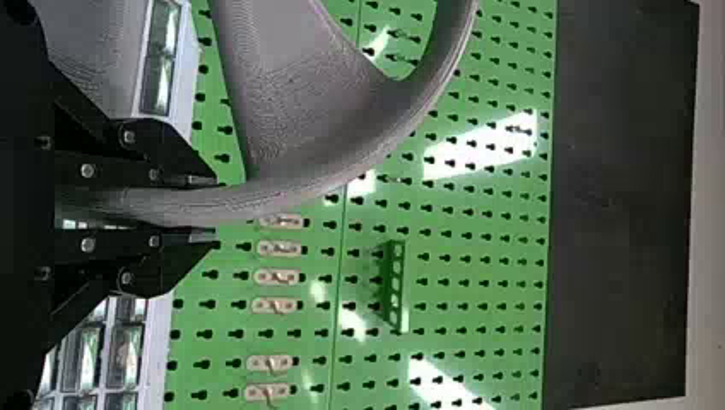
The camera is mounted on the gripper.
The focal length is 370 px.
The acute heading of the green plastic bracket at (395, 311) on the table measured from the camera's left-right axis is 85°.
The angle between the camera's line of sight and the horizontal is 71°.
